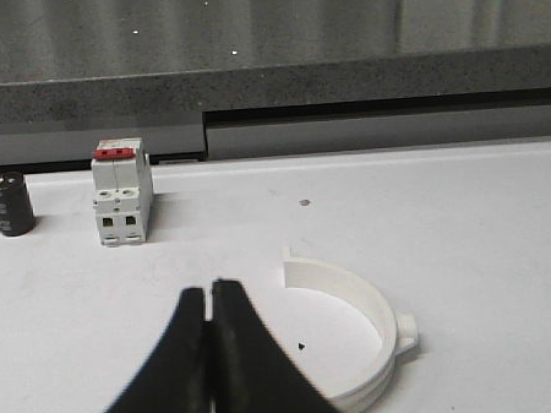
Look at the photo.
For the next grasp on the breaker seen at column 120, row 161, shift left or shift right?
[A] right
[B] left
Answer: B
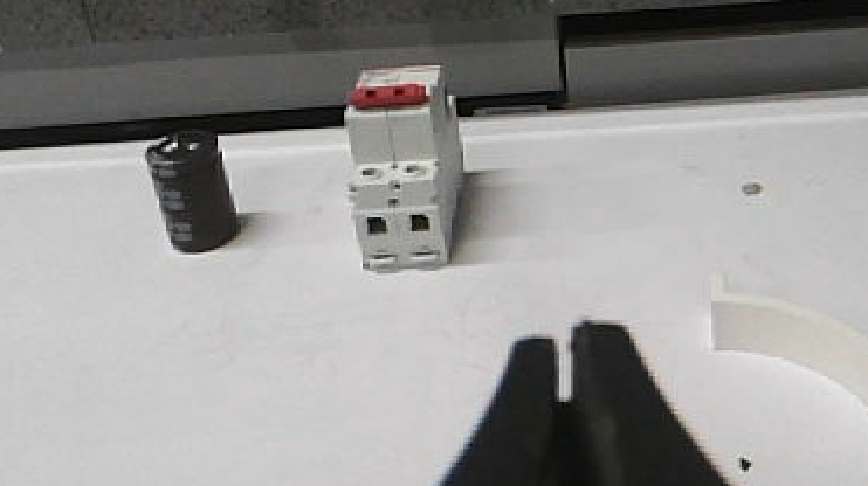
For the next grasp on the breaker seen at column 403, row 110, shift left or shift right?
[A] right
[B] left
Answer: B
